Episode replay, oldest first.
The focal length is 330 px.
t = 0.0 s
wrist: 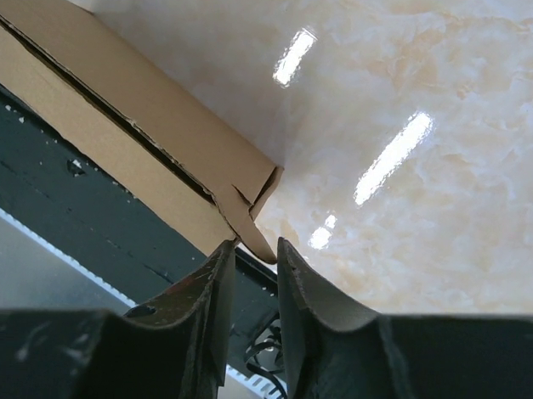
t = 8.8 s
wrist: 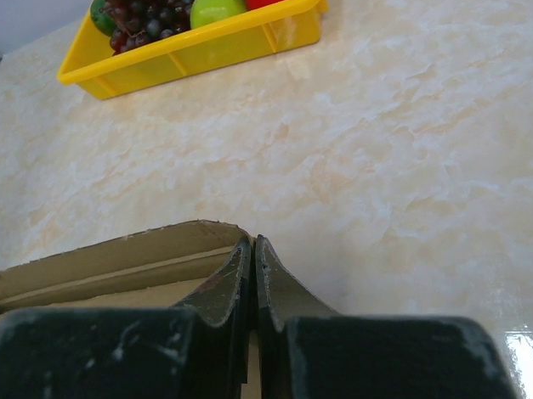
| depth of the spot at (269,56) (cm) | 39 |
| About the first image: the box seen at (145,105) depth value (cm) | 18 |
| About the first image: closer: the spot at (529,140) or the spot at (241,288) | spot at (529,140) |
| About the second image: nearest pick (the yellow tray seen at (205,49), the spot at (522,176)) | spot at (522,176) |
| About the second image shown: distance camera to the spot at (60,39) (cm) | 67 |
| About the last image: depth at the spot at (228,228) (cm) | 15 |
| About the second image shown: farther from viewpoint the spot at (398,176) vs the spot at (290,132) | spot at (290,132) |
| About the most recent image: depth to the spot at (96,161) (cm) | 44 |
